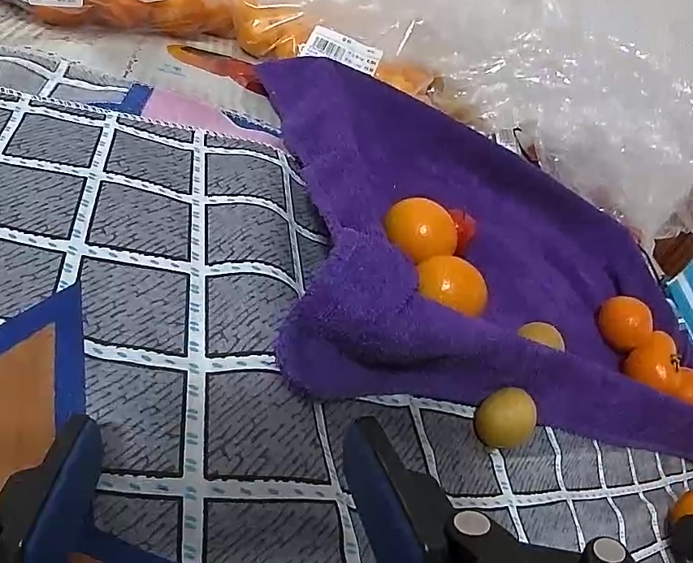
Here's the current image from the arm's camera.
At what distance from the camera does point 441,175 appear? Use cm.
33.1 centimeters

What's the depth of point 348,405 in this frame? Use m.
0.162 meters

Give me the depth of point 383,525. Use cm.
8.6 centimeters

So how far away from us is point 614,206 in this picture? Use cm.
43.9 centimeters

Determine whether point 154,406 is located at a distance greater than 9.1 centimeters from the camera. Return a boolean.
True

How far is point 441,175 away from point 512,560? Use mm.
288 millimeters

